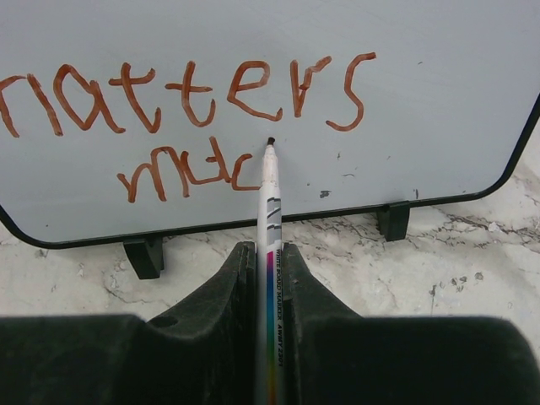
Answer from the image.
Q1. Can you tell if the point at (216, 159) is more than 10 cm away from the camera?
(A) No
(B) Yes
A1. (B) Yes

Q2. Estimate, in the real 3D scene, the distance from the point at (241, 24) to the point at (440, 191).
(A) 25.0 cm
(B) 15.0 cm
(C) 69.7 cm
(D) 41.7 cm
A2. (B) 15.0 cm

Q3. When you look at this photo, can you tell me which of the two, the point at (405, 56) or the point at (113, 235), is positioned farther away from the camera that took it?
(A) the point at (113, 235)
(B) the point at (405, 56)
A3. (A) the point at (113, 235)

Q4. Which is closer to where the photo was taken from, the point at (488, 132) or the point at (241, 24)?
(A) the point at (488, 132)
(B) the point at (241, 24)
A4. (B) the point at (241, 24)

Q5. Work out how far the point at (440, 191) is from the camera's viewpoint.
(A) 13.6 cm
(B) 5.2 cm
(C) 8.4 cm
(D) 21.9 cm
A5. (D) 21.9 cm

